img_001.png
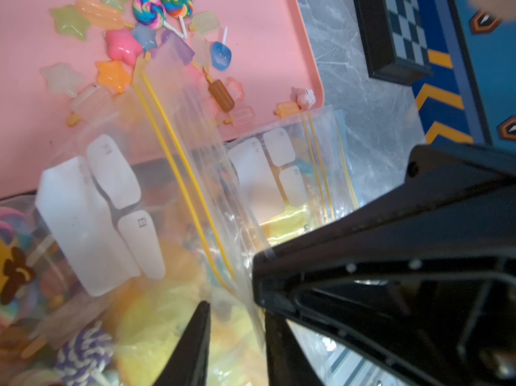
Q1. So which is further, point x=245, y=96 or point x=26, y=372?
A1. The farther one is point x=245, y=96.

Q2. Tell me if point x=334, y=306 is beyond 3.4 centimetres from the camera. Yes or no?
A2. yes

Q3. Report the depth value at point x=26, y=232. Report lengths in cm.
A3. That's 9.2 centimetres.

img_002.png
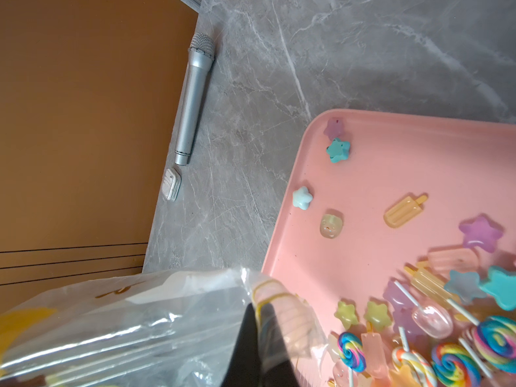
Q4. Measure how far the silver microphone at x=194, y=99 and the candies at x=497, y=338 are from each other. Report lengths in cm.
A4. 46.7 centimetres or so.

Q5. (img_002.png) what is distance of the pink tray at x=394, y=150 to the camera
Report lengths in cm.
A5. 19.0 centimetres or so.

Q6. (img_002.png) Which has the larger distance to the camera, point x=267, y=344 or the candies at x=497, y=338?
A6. That would be the candies at x=497, y=338.

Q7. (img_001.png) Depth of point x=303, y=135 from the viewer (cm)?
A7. It's about 17.7 centimetres away.

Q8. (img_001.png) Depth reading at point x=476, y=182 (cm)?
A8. 7.3 centimetres, roughly.

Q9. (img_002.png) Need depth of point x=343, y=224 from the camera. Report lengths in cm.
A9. It's 21.7 centimetres away.

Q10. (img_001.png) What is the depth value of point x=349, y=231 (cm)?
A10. I'd estimate 7.7 centimetres.

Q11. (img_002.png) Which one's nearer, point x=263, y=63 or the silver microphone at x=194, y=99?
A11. Point x=263, y=63 is closer.

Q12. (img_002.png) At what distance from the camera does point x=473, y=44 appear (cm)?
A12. That's 16.2 centimetres.

